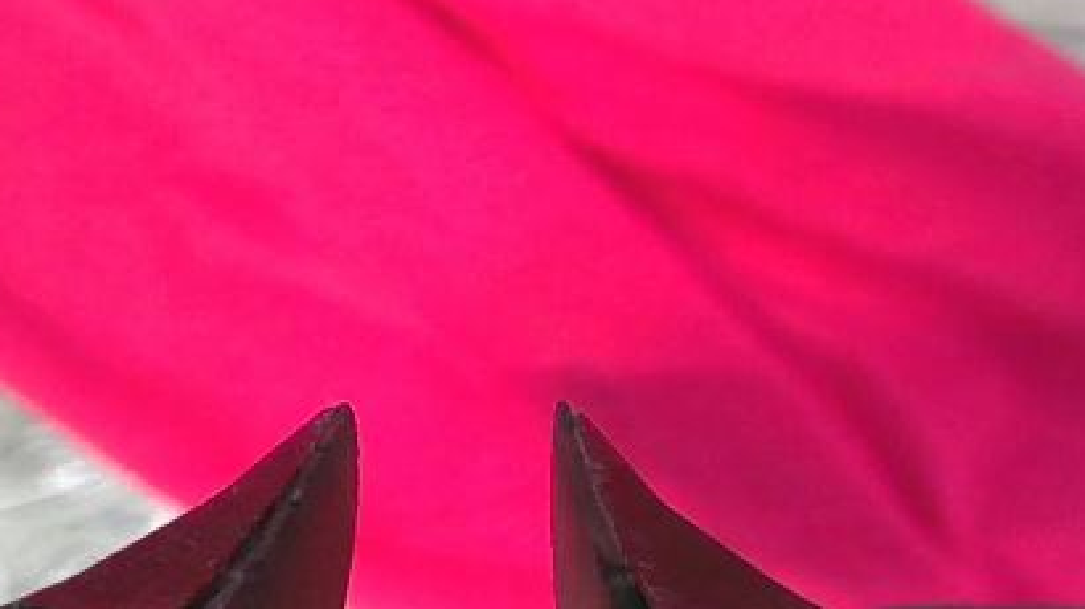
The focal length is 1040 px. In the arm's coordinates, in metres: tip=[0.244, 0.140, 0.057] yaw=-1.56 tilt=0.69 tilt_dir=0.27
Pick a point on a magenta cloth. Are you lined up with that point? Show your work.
Magenta cloth: at (263, 51)
Going straight down, the gripper lands at: (509, 361)
Error right in the picture ≈ -0.044 m
Error up in the picture ≈ 0.055 m
Picture right, in the arm's axes = (cos(yaw), sin(yaw)) = (cos(-1.56), sin(-1.56)) = (0.011, -1.000)
Picture up, in the arm's axes = (-sin(yaw), cos(yaw)) = (1.000, 0.011)
Move = error right * picture right + error up * picture up = -0.044 * (0.011, -1.000) + 0.055 * (1.000, 0.011) = (0.055, 0.045) m
Goal = tip + move = (0.244, 0.140) + (0.055, 0.045) = (0.299, 0.185) m
Length of the move = sqrt(0.055^2 + 0.045^2) = 0.071 m
Lined up (within 0.02 m)? 0.071 >= 0.02, so no
